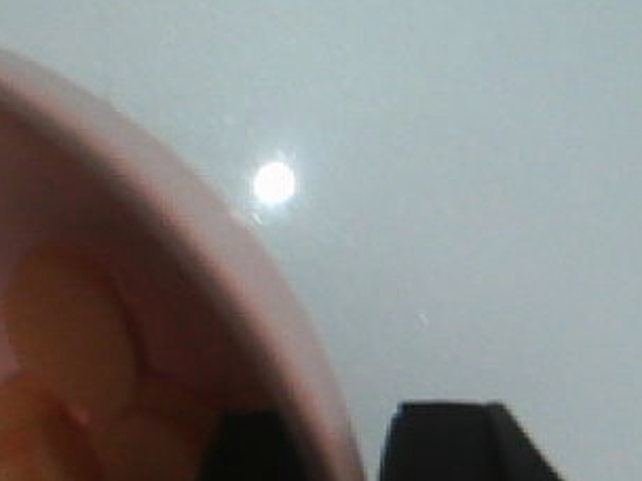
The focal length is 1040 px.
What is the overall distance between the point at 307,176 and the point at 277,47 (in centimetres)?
5.6

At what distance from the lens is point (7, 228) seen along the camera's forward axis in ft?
0.518

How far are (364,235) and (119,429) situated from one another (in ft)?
0.658

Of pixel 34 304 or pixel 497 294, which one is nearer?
pixel 34 304

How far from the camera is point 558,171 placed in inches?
14.45

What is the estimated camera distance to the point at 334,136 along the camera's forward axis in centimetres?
37.0

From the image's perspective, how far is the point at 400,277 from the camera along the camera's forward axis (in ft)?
1.135

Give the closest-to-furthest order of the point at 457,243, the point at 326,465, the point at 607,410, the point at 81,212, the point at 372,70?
the point at 326,465 < the point at 81,212 < the point at 607,410 < the point at 457,243 < the point at 372,70

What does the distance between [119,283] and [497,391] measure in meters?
0.197

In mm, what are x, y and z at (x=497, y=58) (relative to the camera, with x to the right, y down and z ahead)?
(66, -69, 388)

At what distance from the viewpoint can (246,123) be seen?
37.1cm

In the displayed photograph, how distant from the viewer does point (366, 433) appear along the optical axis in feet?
1.052

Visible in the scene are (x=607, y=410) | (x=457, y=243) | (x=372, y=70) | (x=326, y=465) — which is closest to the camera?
(x=326, y=465)

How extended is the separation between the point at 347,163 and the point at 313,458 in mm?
265

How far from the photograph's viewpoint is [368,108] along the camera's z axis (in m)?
0.376

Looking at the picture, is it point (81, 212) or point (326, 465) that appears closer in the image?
point (326, 465)

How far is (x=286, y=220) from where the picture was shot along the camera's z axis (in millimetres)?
354

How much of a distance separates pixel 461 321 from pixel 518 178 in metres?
0.060

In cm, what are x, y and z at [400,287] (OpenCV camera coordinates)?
(2.6, 1.6, 34.4)

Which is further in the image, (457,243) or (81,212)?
(457,243)

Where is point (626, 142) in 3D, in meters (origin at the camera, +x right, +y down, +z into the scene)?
(0.110, -0.036, 0.374)

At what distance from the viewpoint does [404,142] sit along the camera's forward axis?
1.213 ft

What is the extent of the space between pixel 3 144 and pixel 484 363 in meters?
0.215
